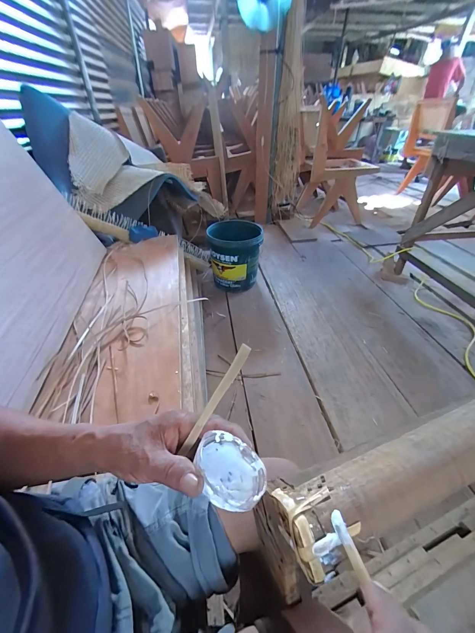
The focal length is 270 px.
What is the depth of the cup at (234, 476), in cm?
23.1
